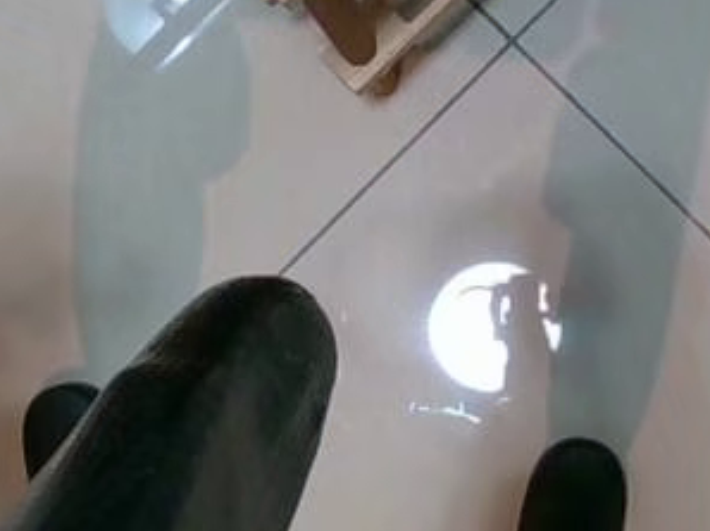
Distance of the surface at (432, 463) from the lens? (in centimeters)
Estimated at 69.2 centimeters.
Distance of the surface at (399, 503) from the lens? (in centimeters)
Estimated at 69.6 centimeters.
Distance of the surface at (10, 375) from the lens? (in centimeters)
Estimated at 75.5 centimeters.
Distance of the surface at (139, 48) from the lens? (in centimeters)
Estimated at 73.2 centimeters.
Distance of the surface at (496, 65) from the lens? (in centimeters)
Estimated at 68.5 centimeters.
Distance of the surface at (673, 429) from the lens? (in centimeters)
Estimated at 64.6 centimeters.
